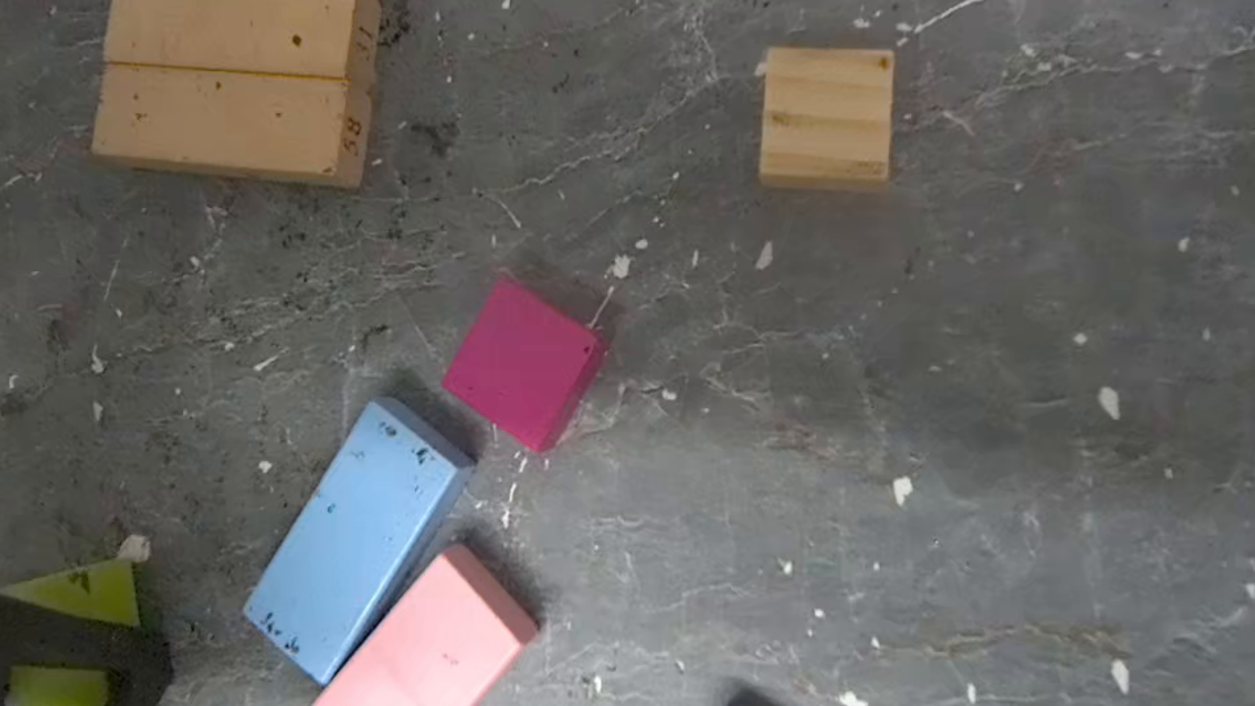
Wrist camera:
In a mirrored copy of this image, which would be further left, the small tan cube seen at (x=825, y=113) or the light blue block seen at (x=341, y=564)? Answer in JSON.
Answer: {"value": "the small tan cube"}
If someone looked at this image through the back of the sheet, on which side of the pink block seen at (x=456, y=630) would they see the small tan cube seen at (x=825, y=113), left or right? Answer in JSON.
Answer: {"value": "left"}
